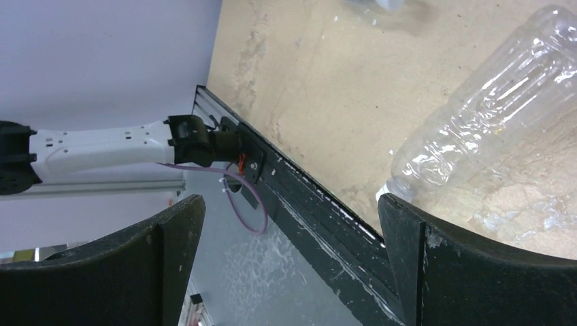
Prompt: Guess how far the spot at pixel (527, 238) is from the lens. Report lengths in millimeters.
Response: It's 248 mm away.

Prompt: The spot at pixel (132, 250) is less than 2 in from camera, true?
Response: no

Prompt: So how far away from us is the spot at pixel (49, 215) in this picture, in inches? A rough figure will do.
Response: Estimated at 30 in.

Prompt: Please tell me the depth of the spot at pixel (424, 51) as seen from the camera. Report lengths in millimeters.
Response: Close to 316 mm.

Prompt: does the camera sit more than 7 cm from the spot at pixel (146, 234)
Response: yes

